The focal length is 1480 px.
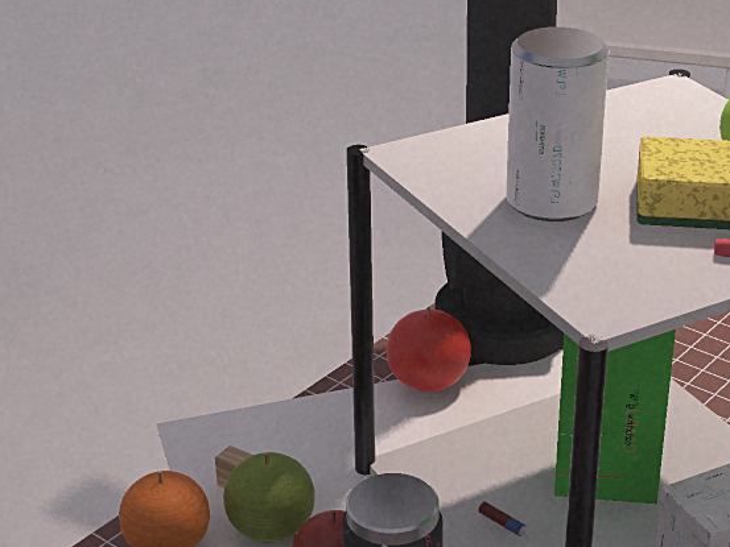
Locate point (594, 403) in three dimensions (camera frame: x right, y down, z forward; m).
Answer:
(0.142, 0.081, 0.910)

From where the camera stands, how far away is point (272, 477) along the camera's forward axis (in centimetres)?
118.0

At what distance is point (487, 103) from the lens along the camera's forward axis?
133.2 centimetres

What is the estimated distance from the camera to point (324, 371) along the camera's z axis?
260.0 centimetres

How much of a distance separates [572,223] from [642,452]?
0.264 meters

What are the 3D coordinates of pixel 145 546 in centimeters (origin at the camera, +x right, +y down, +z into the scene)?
(-17.2, 21.4, 116.7)

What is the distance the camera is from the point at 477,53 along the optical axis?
1.320m

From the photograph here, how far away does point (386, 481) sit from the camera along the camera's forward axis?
42.41 inches

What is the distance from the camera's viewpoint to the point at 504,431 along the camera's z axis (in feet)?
4.329

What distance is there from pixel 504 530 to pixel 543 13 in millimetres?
451

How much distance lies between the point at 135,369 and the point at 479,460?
1.424 meters

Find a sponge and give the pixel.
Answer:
[720, 185]

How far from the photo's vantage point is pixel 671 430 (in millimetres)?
1316

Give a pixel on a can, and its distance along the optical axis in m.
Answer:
(556, 123), 0.990 m

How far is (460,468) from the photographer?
127.5cm
